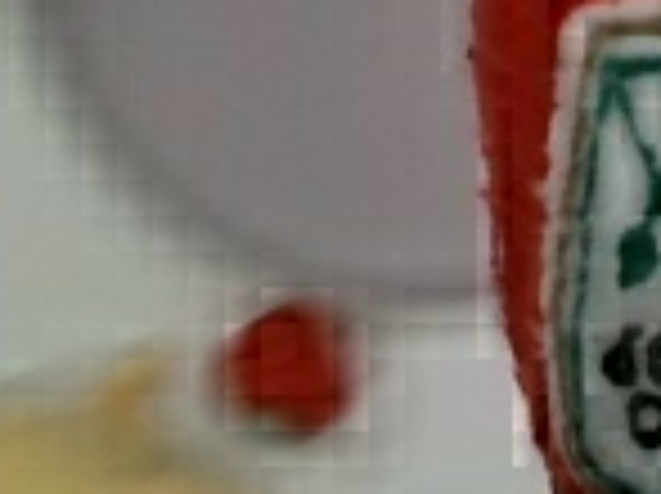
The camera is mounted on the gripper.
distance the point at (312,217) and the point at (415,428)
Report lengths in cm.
That's roughly 7.6 centimetres.
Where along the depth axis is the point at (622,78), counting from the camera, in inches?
Roughly 5.0 inches from the viewpoint.
